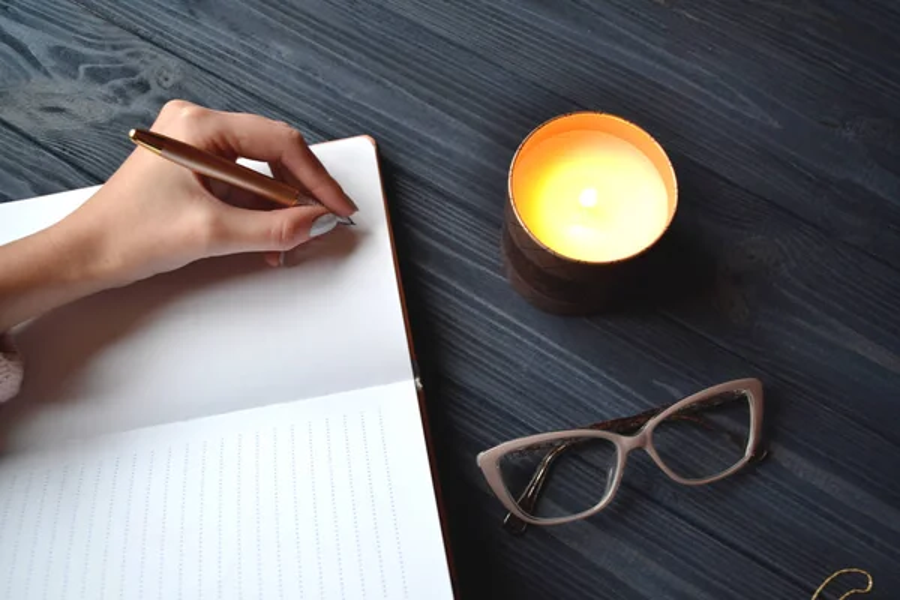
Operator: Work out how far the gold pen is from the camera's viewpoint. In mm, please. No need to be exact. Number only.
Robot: 602
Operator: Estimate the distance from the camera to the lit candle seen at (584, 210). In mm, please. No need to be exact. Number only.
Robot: 632
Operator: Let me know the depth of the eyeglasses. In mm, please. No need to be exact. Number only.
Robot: 662
